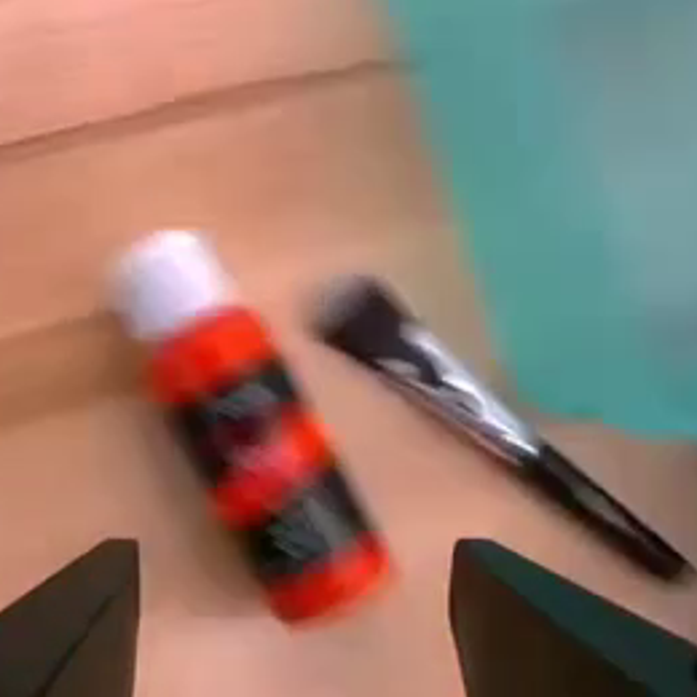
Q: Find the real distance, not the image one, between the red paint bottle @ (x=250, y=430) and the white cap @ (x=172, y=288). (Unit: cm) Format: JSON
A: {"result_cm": 4.0}
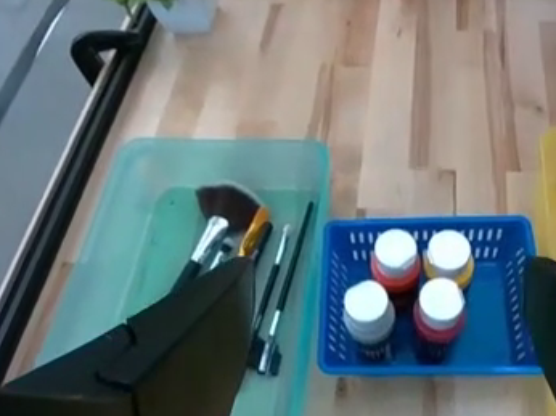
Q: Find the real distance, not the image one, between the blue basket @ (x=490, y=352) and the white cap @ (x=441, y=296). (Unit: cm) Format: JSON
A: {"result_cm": 10.8}
